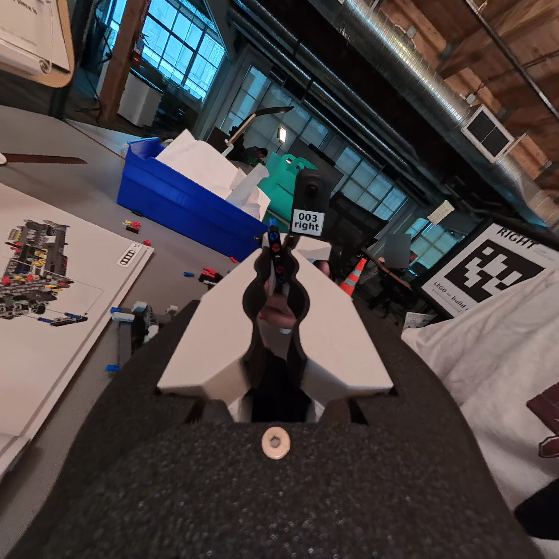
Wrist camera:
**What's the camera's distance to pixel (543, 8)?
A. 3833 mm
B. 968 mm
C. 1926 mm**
C

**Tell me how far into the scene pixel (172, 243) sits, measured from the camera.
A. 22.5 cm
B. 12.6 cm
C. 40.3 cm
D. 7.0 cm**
C

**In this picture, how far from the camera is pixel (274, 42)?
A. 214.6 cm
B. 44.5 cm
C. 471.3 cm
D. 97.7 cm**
C

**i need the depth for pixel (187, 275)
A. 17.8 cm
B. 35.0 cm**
B

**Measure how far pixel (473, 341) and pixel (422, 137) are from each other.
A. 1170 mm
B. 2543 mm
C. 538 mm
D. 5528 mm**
D

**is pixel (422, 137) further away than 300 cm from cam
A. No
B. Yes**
B

